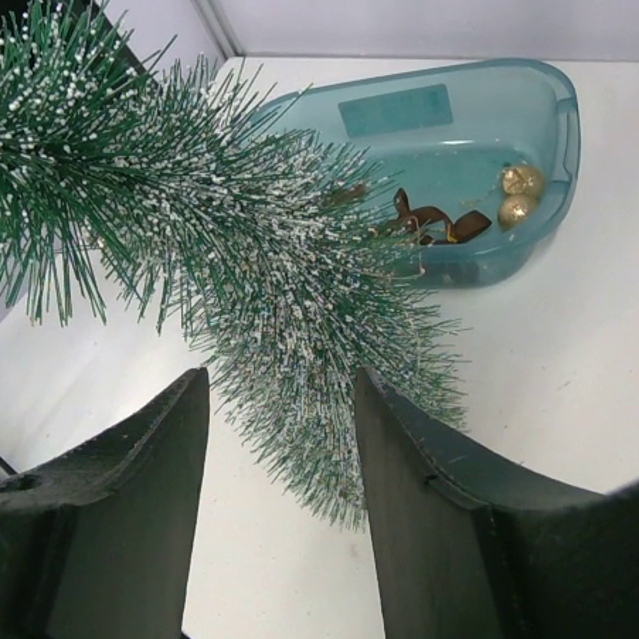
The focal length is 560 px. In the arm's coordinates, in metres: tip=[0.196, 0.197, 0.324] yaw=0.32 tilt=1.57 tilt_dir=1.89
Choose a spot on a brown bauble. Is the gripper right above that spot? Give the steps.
Brown bauble: at (509, 208)
Spot straight below the gripper: (466, 611)
Offset right in the image ≈ 0.110 m
Offset up in the image ≈ 0.316 m
Image right, in the arm's axes = (cos(yaw), sin(yaw)) = (cos(0.32), sin(0.32)) = (0.949, 0.315)
Image up, in the arm's axes = (-sin(yaw), cos(yaw)) = (-0.315, 0.949)
Move = offset right × image right + offset up × image up = 0.110 × (0.949, 0.315) + 0.316 × (-0.315, 0.949) = (0.005, 0.335) m
Target = tip + move = (0.196, 0.197) + (0.005, 0.335) = (0.201, 0.532) m
Distance to move = √(0.005² + 0.335²) = 0.335 m
Lined up (within 0.02 m)? 0.335 ≥ 0.02, so no
